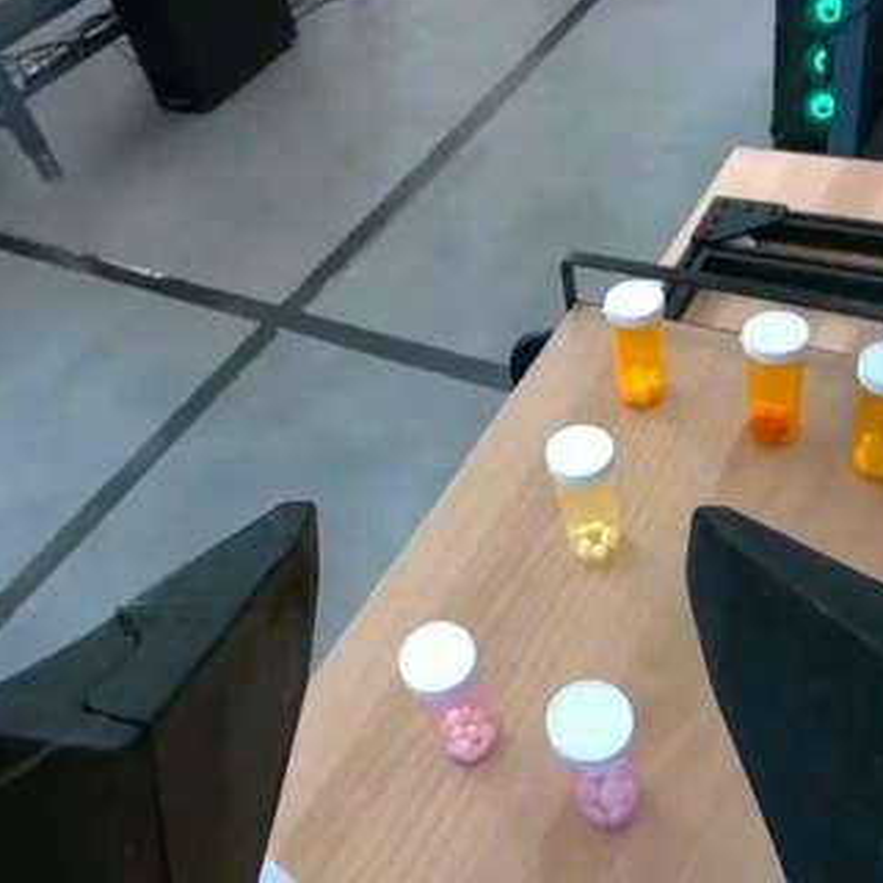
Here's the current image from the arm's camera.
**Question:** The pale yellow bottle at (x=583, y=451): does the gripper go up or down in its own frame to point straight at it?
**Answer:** Move the gripper down.

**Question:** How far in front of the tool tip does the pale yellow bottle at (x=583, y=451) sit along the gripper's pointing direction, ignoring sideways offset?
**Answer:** Estimated 227mm.

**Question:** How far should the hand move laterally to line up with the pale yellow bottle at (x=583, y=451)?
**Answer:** Probably 46mm to the right.

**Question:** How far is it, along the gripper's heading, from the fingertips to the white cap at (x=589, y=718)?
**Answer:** 127mm more.

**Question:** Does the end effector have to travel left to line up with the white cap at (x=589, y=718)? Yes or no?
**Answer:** No.

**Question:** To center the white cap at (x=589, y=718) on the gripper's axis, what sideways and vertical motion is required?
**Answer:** It's 35mm to the right and 132mm down in the gripper's frame.

